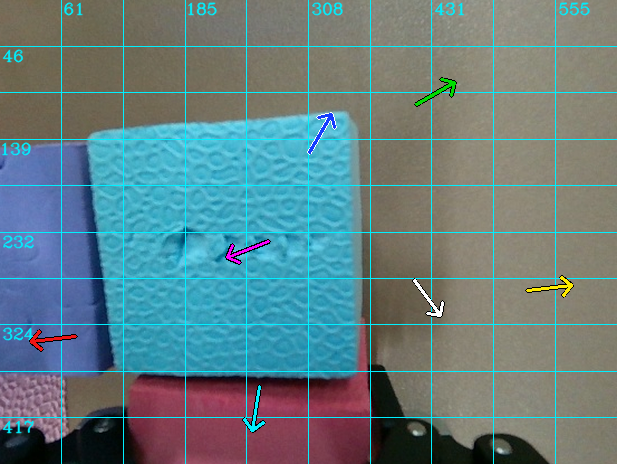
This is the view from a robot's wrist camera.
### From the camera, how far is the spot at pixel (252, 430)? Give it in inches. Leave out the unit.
4.1

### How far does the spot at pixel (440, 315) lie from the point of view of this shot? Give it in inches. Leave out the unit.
6.0

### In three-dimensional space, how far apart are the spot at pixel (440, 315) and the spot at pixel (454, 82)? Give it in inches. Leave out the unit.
3.1

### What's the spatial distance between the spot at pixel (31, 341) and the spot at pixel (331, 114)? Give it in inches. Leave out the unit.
3.7

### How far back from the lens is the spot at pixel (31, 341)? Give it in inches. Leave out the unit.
4.2

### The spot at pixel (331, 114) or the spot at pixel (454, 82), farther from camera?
spot at pixel (454, 82)

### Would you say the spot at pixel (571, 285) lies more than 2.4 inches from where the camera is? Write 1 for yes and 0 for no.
1

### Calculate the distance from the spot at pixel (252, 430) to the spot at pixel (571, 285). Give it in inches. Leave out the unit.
4.4

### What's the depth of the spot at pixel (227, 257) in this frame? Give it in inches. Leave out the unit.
3.8

